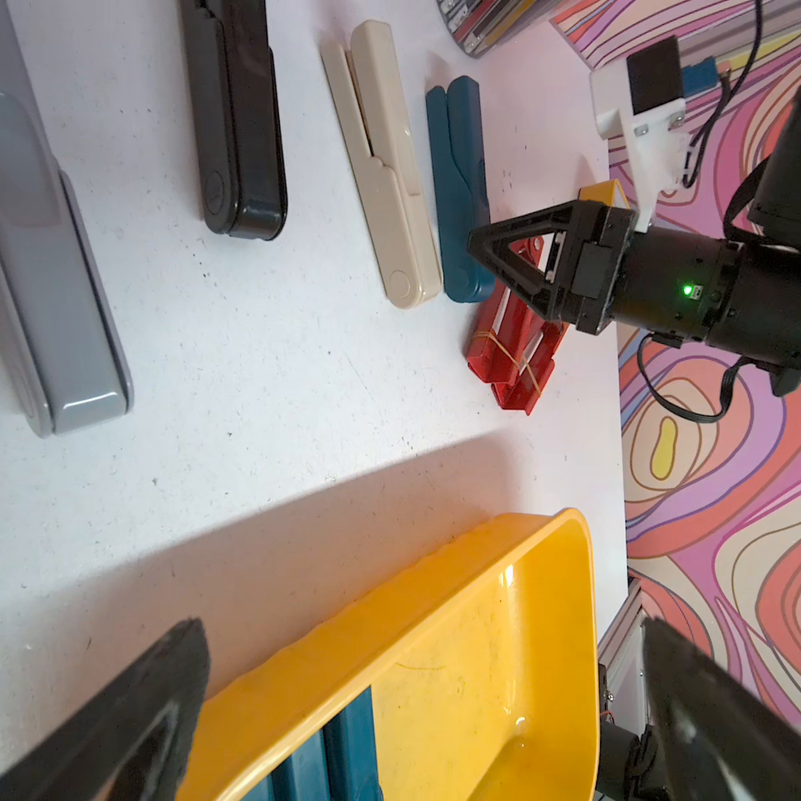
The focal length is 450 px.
| measured fingertip distance to the grey pliers at 39,243 | 150 mm |
